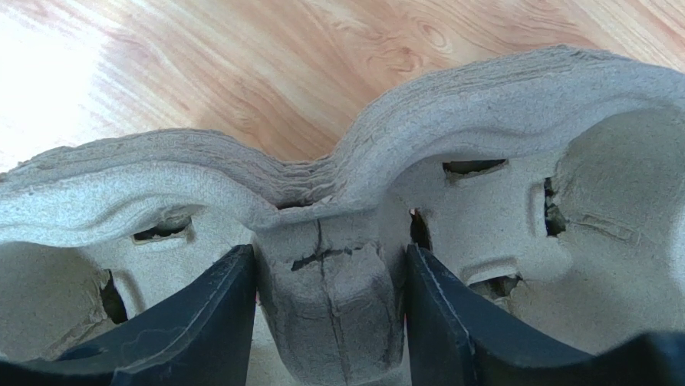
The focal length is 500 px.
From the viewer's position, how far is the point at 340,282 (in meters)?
0.127

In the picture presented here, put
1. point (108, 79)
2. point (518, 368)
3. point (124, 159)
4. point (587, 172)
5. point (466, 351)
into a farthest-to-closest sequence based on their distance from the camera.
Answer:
1. point (108, 79)
2. point (587, 172)
3. point (124, 159)
4. point (466, 351)
5. point (518, 368)

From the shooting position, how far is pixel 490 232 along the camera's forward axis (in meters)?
0.169

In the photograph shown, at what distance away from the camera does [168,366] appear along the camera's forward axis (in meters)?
0.069

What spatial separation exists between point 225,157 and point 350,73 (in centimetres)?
11.5

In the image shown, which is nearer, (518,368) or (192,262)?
(518,368)

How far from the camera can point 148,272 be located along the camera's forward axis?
0.165 meters

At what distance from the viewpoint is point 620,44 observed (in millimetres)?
243

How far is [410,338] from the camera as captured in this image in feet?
0.399

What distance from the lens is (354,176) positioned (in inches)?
4.81

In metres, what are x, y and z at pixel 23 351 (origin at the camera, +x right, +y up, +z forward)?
(-0.098, -0.049, 0.147)

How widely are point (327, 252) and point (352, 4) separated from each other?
140 mm

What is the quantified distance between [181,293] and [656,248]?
0.448 feet

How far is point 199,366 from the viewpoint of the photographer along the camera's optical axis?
3.33 inches

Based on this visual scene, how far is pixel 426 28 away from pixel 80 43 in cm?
15.6

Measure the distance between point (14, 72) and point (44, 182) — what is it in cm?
12.6

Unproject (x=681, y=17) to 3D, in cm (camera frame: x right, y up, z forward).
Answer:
(16.3, 8.4, 24.2)

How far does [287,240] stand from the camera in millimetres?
126

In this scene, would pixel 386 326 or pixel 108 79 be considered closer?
pixel 386 326

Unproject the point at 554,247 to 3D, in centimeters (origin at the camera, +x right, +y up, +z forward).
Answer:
(7.3, -1.9, 17.3)

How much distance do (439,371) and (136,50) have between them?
19.6 centimetres

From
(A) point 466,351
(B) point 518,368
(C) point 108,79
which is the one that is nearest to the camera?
(B) point 518,368

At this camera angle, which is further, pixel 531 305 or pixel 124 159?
pixel 531 305
